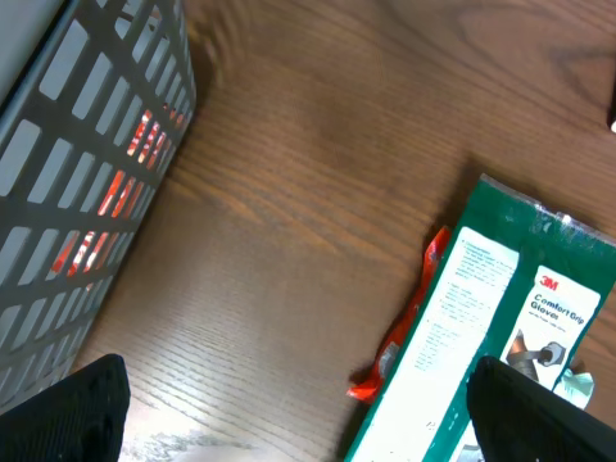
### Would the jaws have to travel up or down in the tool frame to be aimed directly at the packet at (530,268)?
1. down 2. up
1. down

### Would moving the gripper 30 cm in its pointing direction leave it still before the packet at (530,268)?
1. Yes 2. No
2. No

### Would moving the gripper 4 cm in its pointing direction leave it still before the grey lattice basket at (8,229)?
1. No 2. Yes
2. Yes

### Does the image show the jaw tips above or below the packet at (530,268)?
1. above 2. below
2. below

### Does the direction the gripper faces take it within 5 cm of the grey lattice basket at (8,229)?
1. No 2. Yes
1. No

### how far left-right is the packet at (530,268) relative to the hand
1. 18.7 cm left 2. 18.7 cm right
2. 18.7 cm right

